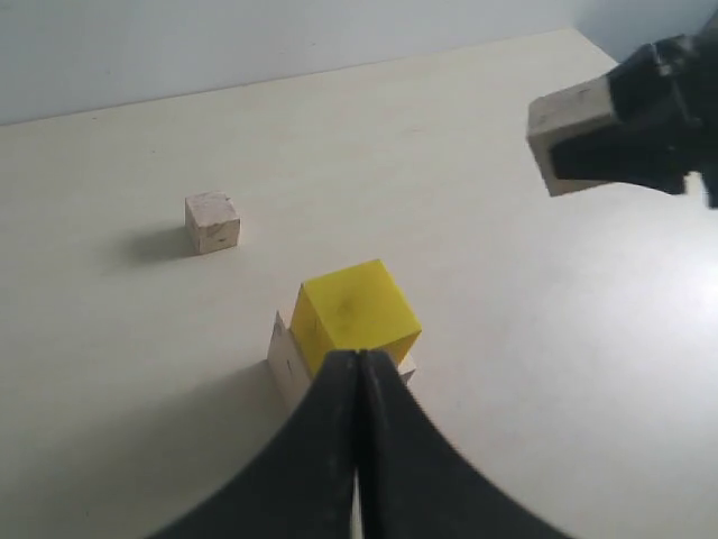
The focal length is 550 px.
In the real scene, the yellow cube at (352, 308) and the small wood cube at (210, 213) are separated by 21 centimeters, point to point.
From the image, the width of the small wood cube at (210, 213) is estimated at 5 centimeters.
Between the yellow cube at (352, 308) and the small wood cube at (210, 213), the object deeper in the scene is the small wood cube.
